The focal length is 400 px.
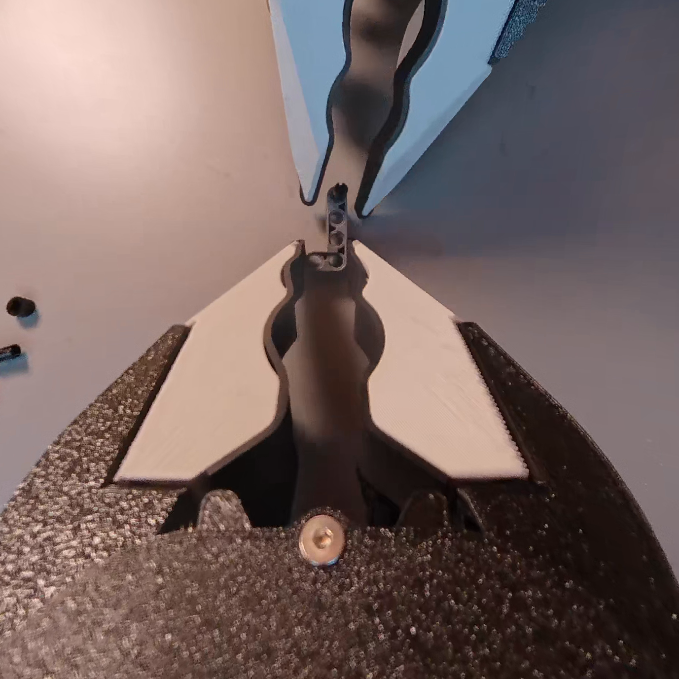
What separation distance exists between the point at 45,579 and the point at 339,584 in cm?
3.8

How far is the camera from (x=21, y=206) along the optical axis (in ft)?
0.481

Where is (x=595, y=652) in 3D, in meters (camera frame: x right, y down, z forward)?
(0.028, 0.033, 0.048)

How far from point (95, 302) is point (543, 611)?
0.156m

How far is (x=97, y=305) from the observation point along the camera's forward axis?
146 millimetres

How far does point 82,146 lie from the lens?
0.150 m

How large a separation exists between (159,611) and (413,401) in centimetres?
5.0

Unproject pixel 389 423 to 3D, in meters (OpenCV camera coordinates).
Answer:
(0.009, 0.014, 0.075)

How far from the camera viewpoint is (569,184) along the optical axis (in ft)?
0.537

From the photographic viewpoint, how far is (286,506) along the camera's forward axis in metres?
0.145

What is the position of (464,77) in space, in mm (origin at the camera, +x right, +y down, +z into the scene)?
(39, -82, 114)

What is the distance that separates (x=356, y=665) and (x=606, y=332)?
157 millimetres

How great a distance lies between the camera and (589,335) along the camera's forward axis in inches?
6.24

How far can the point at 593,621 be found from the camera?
0.050m

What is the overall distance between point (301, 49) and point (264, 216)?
0.062 meters

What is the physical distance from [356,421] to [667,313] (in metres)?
0.132

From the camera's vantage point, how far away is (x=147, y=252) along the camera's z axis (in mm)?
149

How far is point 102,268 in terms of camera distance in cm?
14.7
